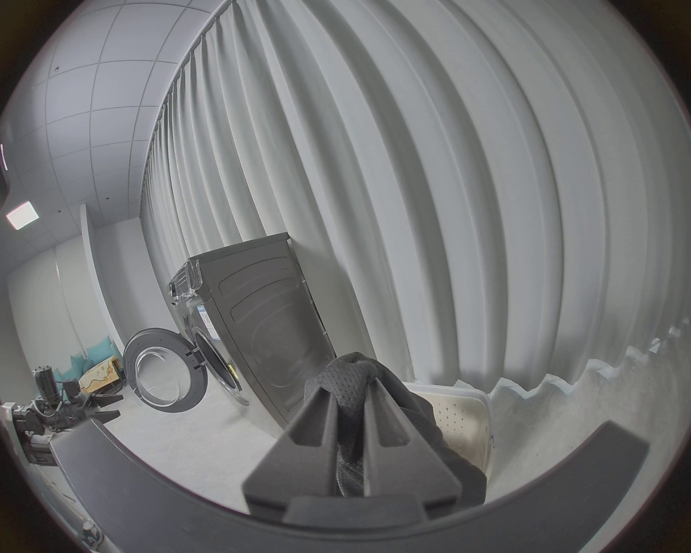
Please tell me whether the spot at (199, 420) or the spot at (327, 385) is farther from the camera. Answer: The spot at (199, 420) is farther.
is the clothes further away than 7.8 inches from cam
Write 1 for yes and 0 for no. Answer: 0
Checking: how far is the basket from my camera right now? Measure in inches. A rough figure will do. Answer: Depth: 14 inches.
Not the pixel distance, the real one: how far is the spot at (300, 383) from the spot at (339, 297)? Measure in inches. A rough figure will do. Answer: Around 15 inches, point to point.
